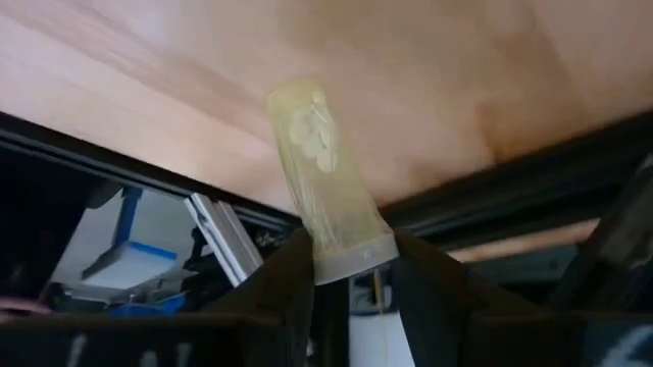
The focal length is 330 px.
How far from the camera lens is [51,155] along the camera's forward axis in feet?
0.59

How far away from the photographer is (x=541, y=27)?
107mm

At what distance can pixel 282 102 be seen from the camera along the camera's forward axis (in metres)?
0.10

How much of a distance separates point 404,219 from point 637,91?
12.8 cm

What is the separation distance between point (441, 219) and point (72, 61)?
0.651 feet

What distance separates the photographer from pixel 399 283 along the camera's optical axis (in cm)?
9.3

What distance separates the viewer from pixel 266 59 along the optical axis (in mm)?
121

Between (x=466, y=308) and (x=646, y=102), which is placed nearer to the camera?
(x=466, y=308)

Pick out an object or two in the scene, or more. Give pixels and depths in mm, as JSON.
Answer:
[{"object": "pale yellow-green medicine bottle", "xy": [321, 184], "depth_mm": 98}]

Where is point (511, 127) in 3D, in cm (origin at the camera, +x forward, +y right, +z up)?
(15.2, 8.6, 2.6)

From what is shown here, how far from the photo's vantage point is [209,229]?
0.737ft

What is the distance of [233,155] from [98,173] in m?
0.09

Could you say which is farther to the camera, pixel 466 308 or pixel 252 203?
pixel 252 203

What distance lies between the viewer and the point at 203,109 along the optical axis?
147 mm

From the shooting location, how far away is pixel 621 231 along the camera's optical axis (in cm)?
13.2

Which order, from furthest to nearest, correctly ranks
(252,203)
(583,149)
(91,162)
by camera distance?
(252,203) > (91,162) > (583,149)

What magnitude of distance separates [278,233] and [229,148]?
0.342 feet

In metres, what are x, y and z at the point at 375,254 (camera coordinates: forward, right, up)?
(0.091, 0.014, -0.019)
